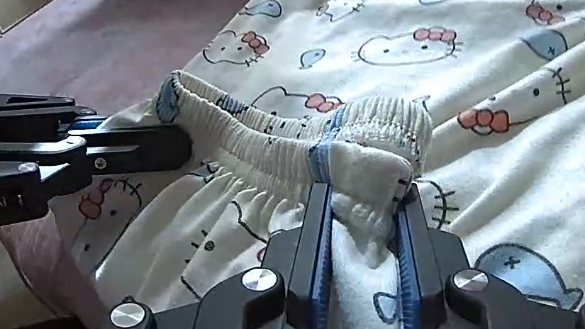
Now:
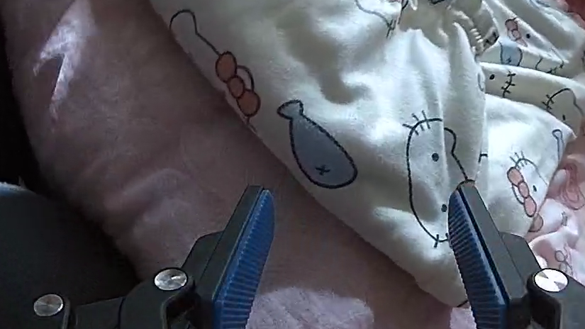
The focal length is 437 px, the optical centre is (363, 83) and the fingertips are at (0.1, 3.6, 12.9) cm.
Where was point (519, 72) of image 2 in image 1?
[565, 61]
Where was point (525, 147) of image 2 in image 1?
out of view
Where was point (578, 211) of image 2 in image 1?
out of view
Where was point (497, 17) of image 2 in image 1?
[515, 17]
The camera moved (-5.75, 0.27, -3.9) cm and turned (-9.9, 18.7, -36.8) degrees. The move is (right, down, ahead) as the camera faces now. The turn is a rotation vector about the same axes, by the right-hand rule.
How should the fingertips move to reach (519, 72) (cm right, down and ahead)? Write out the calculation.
In image 1: (565, 61)
Lens distortion: large, but it has little effect on this depth
Corrected for the turn = (565, 61) rotated by (9.9, -18.7, 36.8) degrees = (417, 67)
Shift in x = 417 − 519 = -102 px
Pixels from centre = 417 − 363 = 54 px
Depth = (focal length × move right − pixels from centre × move ahead) ÷ shift = (437 × (-5.75) − 54 × (-3.9)) ÷ (-102) = (-2512.75 − (-210.6)) ÷ (-102) = -2302.15 ÷ (-102) = 22.6 cm
Right of the camera ≈ 8.4 cm
Down from the camera ≈ -0.6 cm
Offset = (right, down, depth) − fingertips = (8.4, -0.6, 22.6) − (0.1, 3.6, 12.9) = (8.3, -4.2, 9.7) cm
Between the fingers? no
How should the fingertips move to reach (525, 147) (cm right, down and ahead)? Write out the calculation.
In image 1: out of view, so can't triangulate
Depth ≈ 19.2 cm
Right of the camera ≈ 7.5 cm
Down from the camera ≈ 3.0 cm
Offset = (right, down, depth) − fingertips = (7.5, 3.0, 19.2) − (0.1, 3.6, 12.9) = (7.4, -0.6, 6.3) cm
Between the fingers? no
